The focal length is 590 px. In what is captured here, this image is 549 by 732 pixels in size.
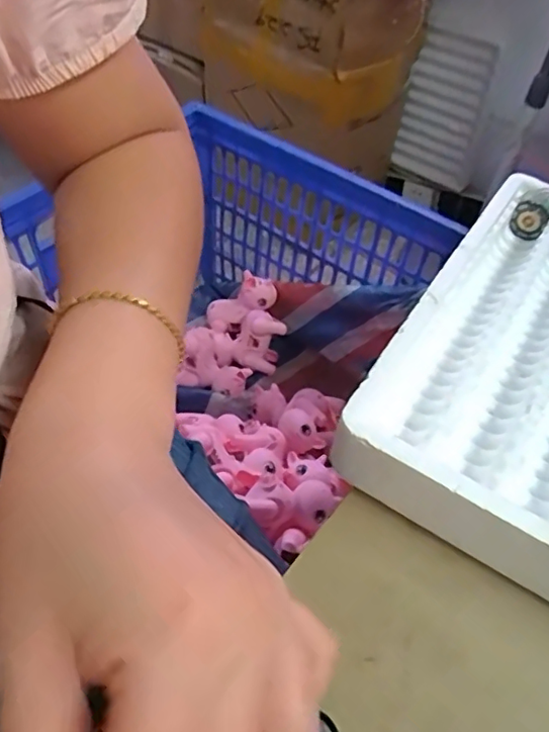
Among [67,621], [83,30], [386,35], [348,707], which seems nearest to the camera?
[67,621]

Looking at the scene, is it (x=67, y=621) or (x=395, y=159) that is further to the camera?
(x=395, y=159)

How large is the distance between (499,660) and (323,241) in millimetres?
936

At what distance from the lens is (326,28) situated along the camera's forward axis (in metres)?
1.15

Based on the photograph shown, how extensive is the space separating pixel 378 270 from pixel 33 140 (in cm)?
82.7

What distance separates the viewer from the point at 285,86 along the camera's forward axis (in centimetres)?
129.8

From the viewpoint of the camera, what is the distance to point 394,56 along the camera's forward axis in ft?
3.95

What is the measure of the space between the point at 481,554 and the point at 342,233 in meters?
0.87

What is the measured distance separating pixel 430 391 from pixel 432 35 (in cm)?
145.7

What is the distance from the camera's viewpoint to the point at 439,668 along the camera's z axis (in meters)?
0.22

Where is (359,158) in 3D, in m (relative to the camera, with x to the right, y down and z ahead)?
(0.201, -0.481, 1.371)

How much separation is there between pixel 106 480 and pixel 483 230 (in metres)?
0.27

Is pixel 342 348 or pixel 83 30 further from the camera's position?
pixel 342 348

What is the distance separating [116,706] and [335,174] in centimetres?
96.8

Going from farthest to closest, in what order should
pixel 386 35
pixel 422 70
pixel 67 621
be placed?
pixel 422 70, pixel 386 35, pixel 67 621

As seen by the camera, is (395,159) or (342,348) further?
(395,159)

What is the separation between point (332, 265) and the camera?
3.644 ft

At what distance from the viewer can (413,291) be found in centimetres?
101.0

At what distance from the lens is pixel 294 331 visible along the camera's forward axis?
1.26 meters

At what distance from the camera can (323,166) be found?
1.00 m

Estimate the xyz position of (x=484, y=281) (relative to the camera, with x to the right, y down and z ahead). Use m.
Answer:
(0.128, -0.051, 0.351)

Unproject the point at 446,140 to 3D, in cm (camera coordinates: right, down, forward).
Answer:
(45.9, -59.7, 155.2)

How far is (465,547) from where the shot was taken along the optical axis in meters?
0.24
